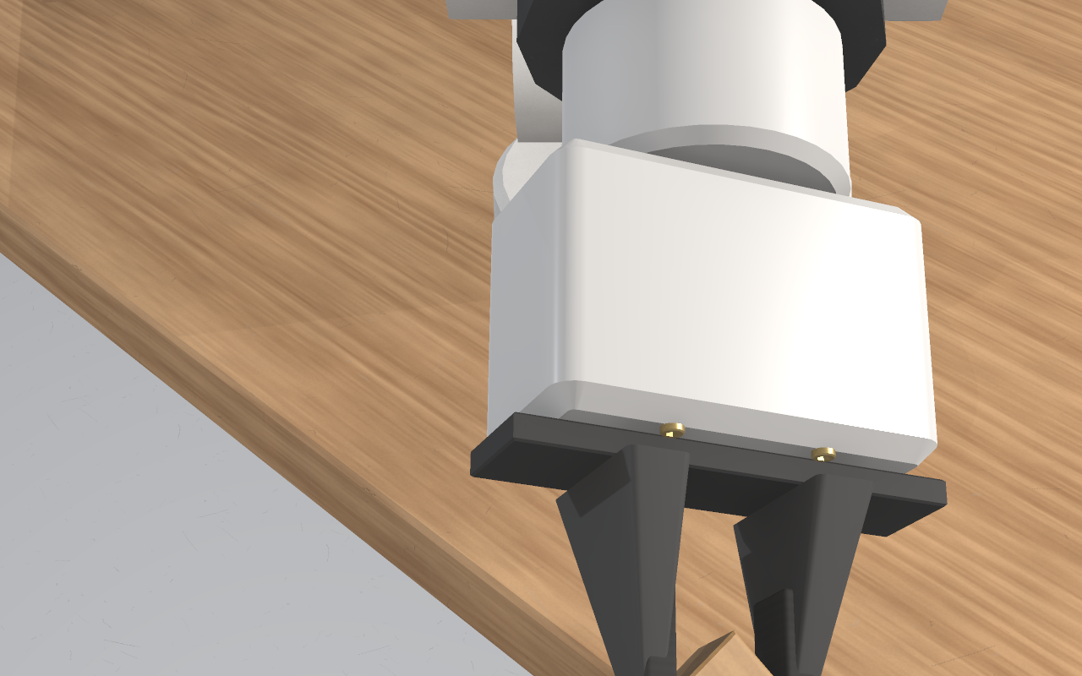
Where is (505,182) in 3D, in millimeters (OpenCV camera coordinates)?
(-14, -61, 767)

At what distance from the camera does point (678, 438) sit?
1.266 feet

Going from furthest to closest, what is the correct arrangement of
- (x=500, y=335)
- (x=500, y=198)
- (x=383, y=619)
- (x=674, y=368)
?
(x=383, y=619)
(x=500, y=198)
(x=500, y=335)
(x=674, y=368)

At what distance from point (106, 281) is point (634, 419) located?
1.460 ft

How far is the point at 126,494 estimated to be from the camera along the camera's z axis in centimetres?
187.4

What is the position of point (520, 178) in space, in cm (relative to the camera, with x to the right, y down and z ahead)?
(-0.8, -6.3, 76.9)

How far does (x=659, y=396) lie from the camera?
37.7 centimetres

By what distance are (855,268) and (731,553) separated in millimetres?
247

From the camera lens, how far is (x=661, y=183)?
39.5 centimetres

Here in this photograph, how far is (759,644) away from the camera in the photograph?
0.39 m

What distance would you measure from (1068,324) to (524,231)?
1.307 ft

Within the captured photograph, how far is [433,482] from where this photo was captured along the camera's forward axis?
671 millimetres

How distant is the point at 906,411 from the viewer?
39.8 centimetres

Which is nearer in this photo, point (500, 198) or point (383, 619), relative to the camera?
point (500, 198)

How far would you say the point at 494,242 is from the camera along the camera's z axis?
16.47 inches

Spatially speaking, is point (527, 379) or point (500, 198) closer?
point (527, 379)

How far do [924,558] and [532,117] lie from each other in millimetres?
212

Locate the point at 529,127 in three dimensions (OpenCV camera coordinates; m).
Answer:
(-0.004, -0.078, 0.714)

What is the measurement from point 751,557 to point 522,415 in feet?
0.22

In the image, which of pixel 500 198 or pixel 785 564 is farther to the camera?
pixel 500 198

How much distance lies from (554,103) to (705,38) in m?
0.30

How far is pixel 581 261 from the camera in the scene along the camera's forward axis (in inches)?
15.00

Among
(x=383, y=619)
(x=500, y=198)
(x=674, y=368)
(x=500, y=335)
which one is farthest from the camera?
(x=383, y=619)
